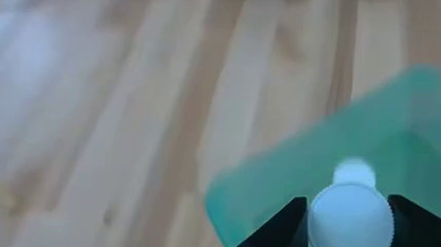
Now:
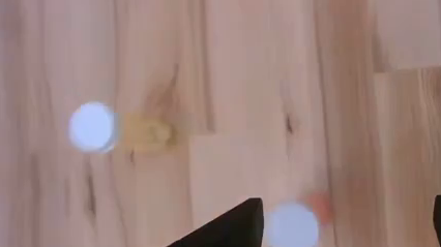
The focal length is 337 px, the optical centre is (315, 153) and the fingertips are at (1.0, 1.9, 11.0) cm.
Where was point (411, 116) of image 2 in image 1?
[197, 231]
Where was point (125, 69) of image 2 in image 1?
[13, 152]
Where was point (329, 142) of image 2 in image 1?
[131, 238]
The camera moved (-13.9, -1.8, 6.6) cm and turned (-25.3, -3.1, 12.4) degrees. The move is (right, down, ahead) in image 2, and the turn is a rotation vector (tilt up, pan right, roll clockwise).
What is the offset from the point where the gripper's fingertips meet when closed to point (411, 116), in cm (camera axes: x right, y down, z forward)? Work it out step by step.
Match in image 1: (197, 231)
Lens distortion: small
With the camera's turn undone = (197, 231) rotated by (25.3, 3.1, -12.4) degrees = (222, 102)
Shift in x = 222 − 411 = -189 px
Pixels from centre = 222 − 315 = -93 px
Depth = (focal length × move right − pixels from centre × move ahead) / shift = (337 × (-13.9) − (-93) × 6.6) / (-189) = (-4684.3 − (-613.8)) / (-189) = -4070.5 / (-189) = 21.5 cm
Right of the camera = (x − centre x) × depth / focal length = (411 − 315) × 21.5 / 337 = 6.1 cm
Down from the camera = (y − centre y) × depth / focal length = (116 − 153) × 21.5 / 337 = -2.4 cm
From the fingertips = (right, down, depth) − fingertips = (6.1, -2.4, 21.5) − (1.0, 1.9, 11.0) = (5.1, -4.3, 10.5) cm
Is that point where the fingertips would close? no
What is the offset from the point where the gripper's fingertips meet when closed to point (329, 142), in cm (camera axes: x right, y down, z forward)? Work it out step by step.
Match in image 1: (131, 238)
Lens distortion: small
With the camera's turn undone = (131, 238) rotated by (25.3, 3.1, -12.4) degrees = (165, 121)
Shift in x = 165 − 329 = -164 px
Pixels from centre = 165 − 315 = -150 px
Depth = (focal length × move right − pixels from centre × move ahead) / shift = (337 × (-13.9) − (-150) × 6.6) / (-164) = (-4684.3 − (-990)) / (-164) = -3694.3 / (-164) = 22.5 cm
Right of the camera = (x − centre x) × depth / focal length = (329 − 315) × 22.5 / 337 = 0.9 cm
Down from the camera = (y − centre y) × depth / focal length = (142 − 153) × 22.5 / 337 = -0.7 cm
From the fingertips = (right, down, depth) − fingertips = (0.9, -0.7, 22.5) − (1.0, 1.9, 11.0) = (-0.1, -2.6, 11.5) cm
Is that point where the fingertips would close? no
